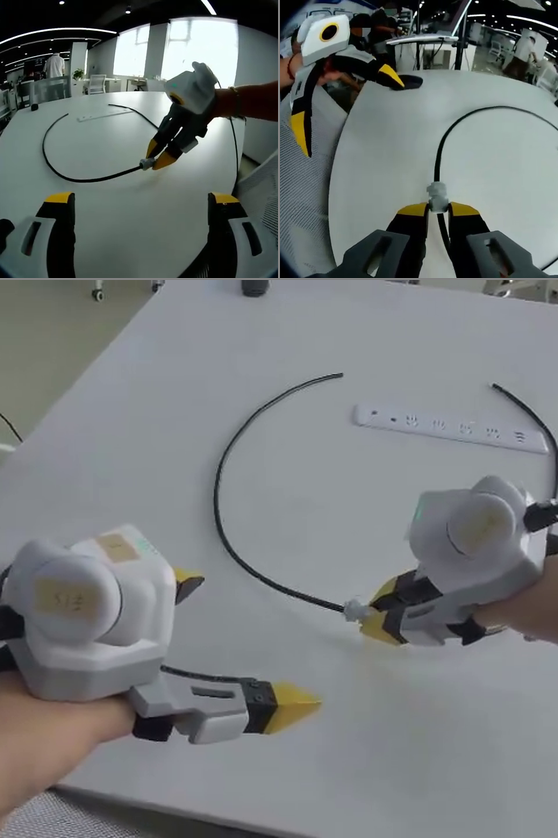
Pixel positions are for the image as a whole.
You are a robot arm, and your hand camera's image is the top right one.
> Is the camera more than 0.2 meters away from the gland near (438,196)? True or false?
false
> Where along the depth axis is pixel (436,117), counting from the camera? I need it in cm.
I'd estimate 25.9 centimeters.
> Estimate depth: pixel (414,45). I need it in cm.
Approximately 123.5 centimeters.
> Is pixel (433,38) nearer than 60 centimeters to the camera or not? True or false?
true
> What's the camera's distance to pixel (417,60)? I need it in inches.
48.3 inches, roughly.
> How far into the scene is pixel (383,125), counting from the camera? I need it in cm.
Around 25.2 centimeters.
